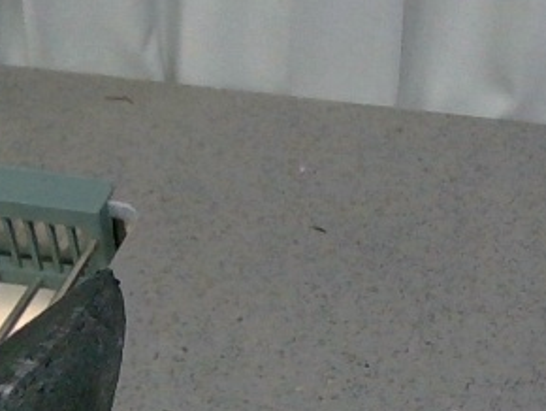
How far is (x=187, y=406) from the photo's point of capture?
42.1cm

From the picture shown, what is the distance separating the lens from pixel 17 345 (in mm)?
86

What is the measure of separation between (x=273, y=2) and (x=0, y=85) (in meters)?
0.262

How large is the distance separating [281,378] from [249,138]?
252 mm

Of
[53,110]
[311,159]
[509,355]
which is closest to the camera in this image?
[509,355]

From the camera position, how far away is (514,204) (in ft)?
1.825

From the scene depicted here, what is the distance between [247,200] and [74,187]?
12.6 centimetres

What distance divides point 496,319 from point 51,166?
357mm

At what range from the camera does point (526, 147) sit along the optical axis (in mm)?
617

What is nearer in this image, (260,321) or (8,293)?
(260,321)

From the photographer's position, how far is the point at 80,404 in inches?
3.57

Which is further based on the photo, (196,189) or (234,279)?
(196,189)

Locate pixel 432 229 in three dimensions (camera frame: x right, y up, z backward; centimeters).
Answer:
(11.5, -1.7, -53.5)

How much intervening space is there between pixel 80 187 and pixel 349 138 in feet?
0.715

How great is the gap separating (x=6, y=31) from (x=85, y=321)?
70.4cm

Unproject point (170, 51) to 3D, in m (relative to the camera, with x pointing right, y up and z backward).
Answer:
(-0.094, 0.143, -0.706)

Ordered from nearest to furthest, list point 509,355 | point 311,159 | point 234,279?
1. point 509,355
2. point 234,279
3. point 311,159

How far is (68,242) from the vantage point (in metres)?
0.575

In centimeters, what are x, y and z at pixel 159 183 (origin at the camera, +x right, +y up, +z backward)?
(-8.5, 1.7, -58.6)

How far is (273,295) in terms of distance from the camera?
487mm

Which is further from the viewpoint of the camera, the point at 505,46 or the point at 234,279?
the point at 505,46

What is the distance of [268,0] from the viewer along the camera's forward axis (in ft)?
2.100

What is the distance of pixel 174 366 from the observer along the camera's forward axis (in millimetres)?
444
